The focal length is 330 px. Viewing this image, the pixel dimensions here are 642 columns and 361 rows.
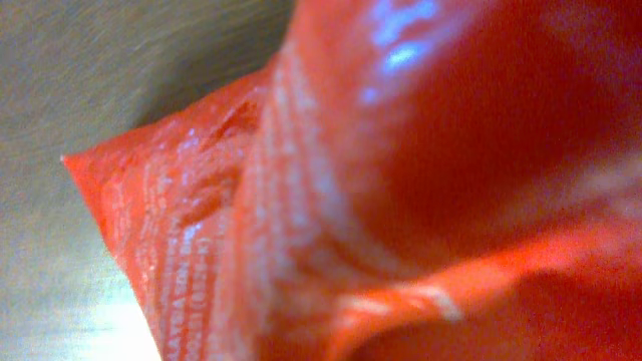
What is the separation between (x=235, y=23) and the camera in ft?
0.281

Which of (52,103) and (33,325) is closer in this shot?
(52,103)

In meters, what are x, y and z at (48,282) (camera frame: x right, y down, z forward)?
(-0.120, 0.046, 0.143)

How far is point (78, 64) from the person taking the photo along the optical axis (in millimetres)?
99

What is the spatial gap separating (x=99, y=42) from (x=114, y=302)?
105mm

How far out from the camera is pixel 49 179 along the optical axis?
11.9 centimetres

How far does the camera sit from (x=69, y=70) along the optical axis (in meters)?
0.101

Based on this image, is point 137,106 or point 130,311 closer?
point 137,106

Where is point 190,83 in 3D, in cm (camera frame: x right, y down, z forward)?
(-3.7, -2.7, 9.3)

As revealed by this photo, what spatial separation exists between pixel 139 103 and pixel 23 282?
11.8 cm

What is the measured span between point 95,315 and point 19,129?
84mm

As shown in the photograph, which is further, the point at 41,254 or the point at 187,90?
the point at 41,254

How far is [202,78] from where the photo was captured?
0.302 feet

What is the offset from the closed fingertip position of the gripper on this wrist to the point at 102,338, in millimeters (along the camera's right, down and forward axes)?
(-99, 39, 54)

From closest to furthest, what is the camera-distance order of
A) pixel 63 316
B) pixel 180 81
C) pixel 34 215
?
1. pixel 180 81
2. pixel 34 215
3. pixel 63 316

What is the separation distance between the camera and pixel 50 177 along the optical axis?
0.390ft

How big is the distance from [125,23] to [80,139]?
0.044m

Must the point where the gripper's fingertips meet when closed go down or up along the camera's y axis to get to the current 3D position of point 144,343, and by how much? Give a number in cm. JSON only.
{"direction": "down", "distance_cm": 3.8}

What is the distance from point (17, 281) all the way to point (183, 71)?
13.8 centimetres

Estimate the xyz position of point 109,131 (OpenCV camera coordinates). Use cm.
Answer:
(-6.8, -1.5, 10.5)

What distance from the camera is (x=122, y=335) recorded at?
14.5 cm

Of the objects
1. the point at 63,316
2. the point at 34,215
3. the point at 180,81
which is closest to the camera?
the point at 180,81

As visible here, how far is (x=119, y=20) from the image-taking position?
0.092 m

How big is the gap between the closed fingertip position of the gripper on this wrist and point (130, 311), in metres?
0.092

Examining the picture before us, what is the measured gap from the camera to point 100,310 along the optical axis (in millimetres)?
142

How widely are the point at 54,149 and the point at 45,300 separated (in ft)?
0.270
